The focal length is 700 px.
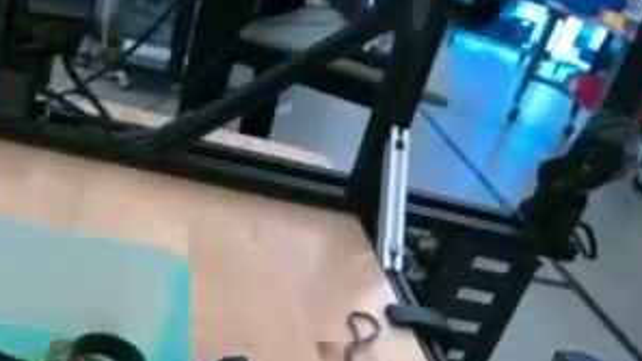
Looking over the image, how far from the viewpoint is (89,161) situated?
2.228ft

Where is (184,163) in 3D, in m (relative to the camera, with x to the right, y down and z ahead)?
(-0.136, -0.016, 0.708)

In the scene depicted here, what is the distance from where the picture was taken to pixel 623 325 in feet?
9.430

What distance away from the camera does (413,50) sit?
706mm

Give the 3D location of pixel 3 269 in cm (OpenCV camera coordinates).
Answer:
(-18.8, 5.3, 41.2)

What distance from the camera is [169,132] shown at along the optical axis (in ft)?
2.314

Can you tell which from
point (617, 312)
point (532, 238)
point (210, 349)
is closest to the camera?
point (210, 349)

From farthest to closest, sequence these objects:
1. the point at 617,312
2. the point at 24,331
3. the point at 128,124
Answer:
the point at 617,312 > the point at 128,124 > the point at 24,331

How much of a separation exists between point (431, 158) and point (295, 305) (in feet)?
11.115

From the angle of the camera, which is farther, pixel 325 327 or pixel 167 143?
pixel 167 143

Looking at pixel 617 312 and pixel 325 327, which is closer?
pixel 325 327

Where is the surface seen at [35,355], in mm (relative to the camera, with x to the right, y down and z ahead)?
(-163, 100, 394)

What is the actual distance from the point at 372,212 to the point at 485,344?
242 mm

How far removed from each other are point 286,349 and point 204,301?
0.073 m

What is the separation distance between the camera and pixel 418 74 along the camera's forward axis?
71.7 centimetres

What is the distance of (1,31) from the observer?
644mm

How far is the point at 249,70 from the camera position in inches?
48.07

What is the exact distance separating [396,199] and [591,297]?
105.08 inches

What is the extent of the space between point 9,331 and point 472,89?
4.863m

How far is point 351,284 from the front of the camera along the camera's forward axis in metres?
0.611

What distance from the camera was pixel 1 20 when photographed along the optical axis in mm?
640

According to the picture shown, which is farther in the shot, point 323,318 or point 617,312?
point 617,312

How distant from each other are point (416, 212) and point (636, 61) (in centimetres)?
29.1
